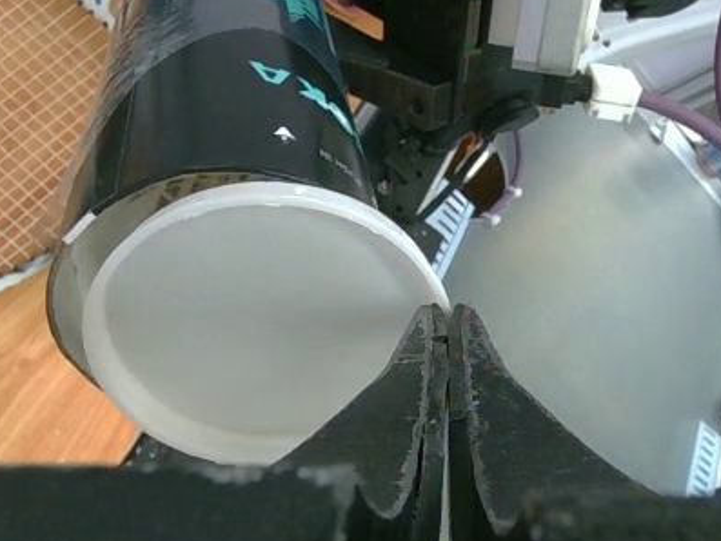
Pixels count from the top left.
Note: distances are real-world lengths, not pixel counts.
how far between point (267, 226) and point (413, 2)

216 millimetres

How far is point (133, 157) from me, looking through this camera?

147 millimetres

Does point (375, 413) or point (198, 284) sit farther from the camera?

point (198, 284)

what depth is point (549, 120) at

760 millimetres

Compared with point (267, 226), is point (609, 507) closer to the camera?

yes

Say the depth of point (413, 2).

318 millimetres

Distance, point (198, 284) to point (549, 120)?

676 millimetres

